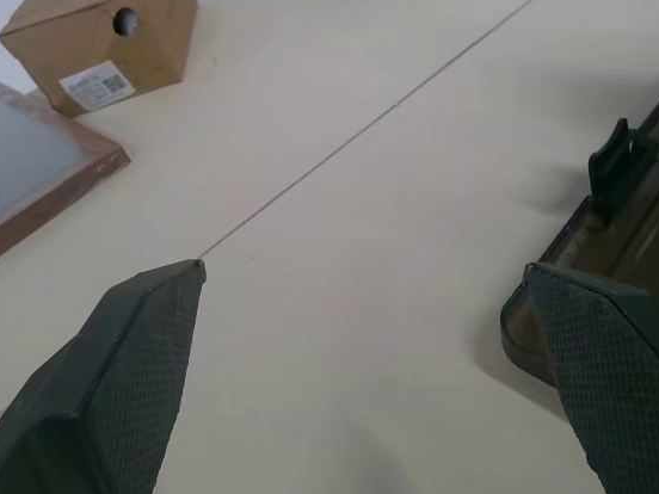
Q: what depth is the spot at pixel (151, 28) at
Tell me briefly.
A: Measured from the camera, the spot at pixel (151, 28) is 376 millimeters away.
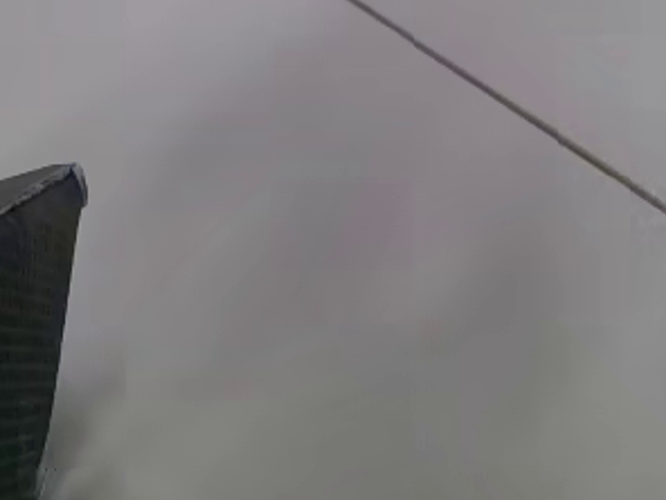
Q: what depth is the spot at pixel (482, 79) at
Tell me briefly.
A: Measured from the camera, the spot at pixel (482, 79) is 224 millimeters away.
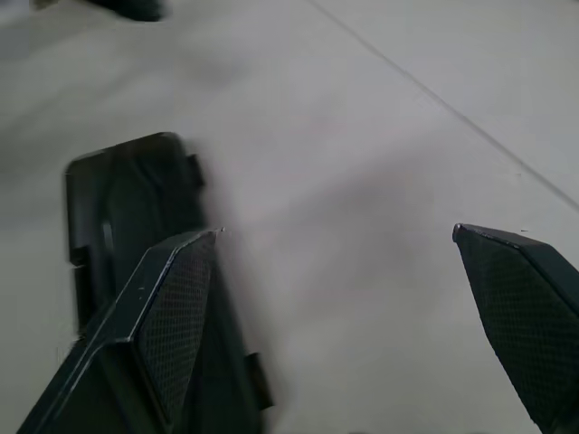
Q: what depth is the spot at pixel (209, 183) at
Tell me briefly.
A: Measured from the camera, the spot at pixel (209, 183) is 246 millimeters away.
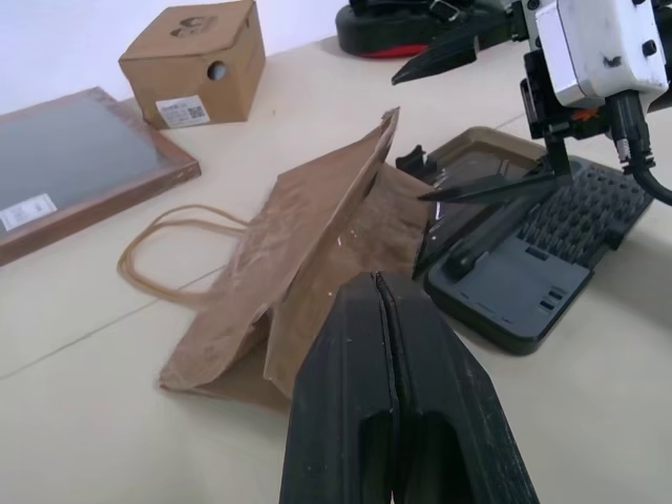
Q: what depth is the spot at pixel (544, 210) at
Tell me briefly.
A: Measured from the camera, the spot at pixel (544, 210) is 294 millimeters away.
